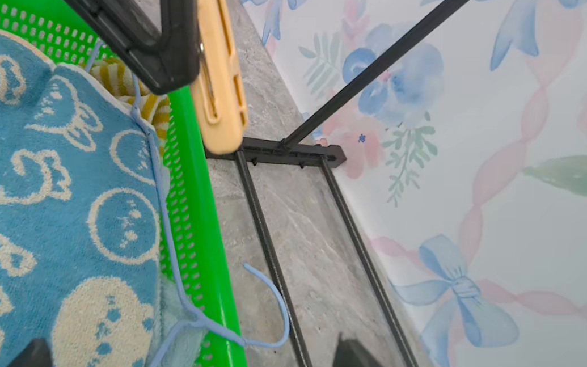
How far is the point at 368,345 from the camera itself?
0.53 metres

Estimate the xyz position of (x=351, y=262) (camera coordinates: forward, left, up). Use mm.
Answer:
(583, -71, -101)

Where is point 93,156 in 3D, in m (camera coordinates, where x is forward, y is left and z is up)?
(0.231, 0.133, 0.016)

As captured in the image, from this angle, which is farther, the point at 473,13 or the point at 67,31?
the point at 473,13

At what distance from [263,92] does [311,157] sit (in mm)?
132

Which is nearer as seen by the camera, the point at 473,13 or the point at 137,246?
the point at 137,246

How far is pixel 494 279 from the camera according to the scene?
23.43 inches

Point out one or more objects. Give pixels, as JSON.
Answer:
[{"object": "light blue wire hanger", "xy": [167, 224]}]

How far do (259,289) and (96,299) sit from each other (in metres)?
0.26

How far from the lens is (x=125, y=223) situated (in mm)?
217

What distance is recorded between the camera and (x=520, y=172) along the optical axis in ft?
1.86

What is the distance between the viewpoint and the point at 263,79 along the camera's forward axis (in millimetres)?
662

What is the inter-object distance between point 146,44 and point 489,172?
563 millimetres

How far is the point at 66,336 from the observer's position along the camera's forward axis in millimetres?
172

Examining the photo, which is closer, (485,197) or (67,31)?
(67,31)

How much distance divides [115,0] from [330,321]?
45.3cm

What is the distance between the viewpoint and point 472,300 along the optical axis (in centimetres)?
61.0

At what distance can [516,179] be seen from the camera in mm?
570
